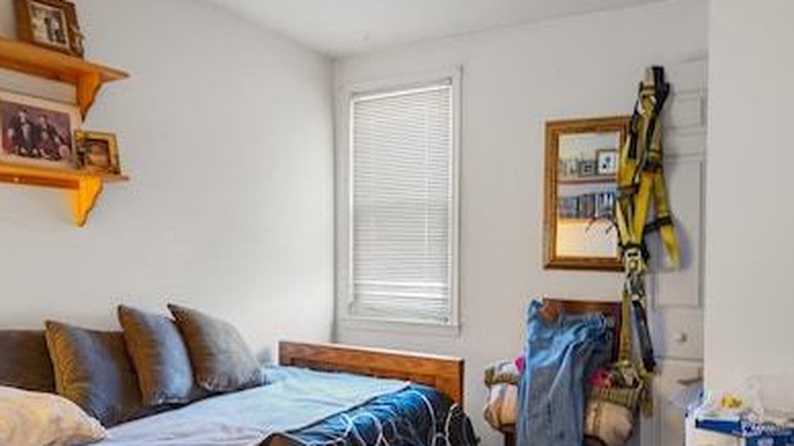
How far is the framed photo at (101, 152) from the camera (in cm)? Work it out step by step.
Opposite edges: (75, 153), (119, 153)
Physical size: about 19.0 cm
Size in pixels = 119 - 75 = 44 px
Focal length: about 580 px
Distance = focal length * physical size / size in pixels = 580 * 19.0 / 44 = 250.5 cm
